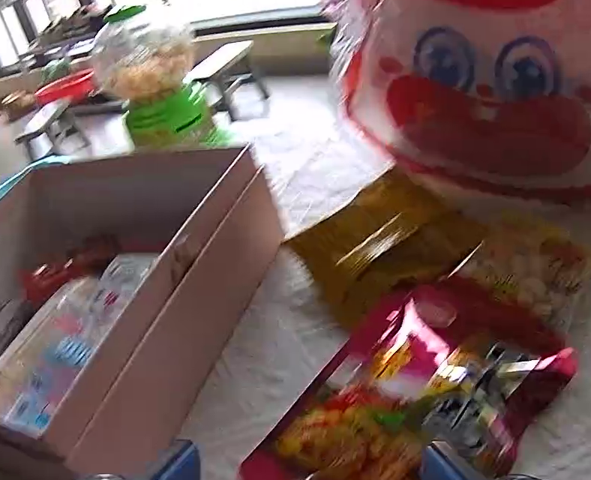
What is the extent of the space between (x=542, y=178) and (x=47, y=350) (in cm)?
29.1

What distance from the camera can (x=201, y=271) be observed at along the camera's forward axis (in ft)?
0.869

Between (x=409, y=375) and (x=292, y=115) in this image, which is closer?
(x=409, y=375)

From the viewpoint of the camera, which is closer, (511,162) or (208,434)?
(208,434)

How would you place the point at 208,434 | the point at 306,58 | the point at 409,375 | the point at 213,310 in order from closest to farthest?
the point at 409,375 → the point at 208,434 → the point at 213,310 → the point at 306,58

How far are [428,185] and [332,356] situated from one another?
145 millimetres

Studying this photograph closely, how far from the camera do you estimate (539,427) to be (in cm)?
20.2

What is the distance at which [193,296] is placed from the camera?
25.8 centimetres

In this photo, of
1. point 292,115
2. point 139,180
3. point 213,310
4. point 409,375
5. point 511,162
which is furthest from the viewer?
point 292,115

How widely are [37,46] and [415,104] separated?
276.2 centimetres

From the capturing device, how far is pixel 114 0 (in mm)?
2098

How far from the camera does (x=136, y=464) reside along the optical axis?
0.716ft

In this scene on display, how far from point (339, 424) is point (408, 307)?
6.6 centimetres

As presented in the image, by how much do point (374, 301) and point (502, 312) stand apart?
0.062 metres

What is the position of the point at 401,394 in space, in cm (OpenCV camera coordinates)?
(4.3, 6.1, 21.5)

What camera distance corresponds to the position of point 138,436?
0.221 meters

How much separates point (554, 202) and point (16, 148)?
9.236ft

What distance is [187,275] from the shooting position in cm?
25.5

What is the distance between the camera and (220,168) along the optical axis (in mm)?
324

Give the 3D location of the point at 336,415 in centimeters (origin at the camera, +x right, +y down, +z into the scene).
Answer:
(1.7, 7.1, 22.0)

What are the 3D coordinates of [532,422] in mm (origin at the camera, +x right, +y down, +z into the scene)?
(97, 72, 205)

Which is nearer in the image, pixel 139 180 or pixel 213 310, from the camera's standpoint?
pixel 213 310

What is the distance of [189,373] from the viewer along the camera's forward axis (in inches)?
10.09
